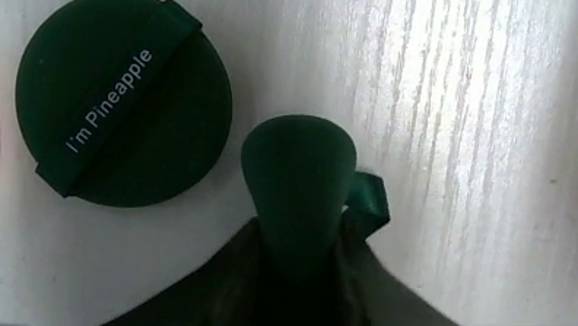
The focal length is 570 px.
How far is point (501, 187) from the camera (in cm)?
15.0
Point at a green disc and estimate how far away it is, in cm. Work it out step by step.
Pixel: (124, 101)
Endpoints: (16, 99), (231, 99)
Size in the image = 231 - 16 = 215 px
Real size ≈ 5.2 cm
Depth = focal length · real size / size in the image = 570 · 5.2 / 215 = 13.8 cm
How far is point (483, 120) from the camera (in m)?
0.15
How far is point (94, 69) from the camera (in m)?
0.14
